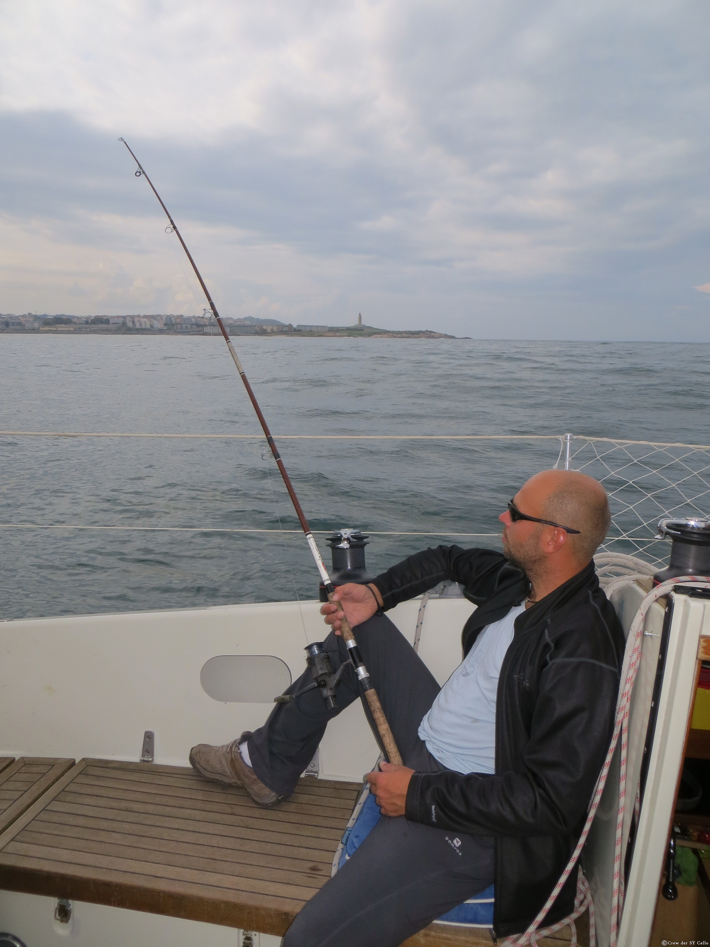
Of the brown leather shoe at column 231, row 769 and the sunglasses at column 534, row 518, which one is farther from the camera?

The brown leather shoe is the farther one.

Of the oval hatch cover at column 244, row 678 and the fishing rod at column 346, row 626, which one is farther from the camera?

The oval hatch cover is the farther one.

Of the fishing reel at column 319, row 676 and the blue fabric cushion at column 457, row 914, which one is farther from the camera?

The fishing reel is the farther one.

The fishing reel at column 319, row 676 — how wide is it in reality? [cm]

Probably around 8.7 cm.

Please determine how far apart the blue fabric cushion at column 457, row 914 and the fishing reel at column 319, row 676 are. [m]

My estimate is 0.549 m.

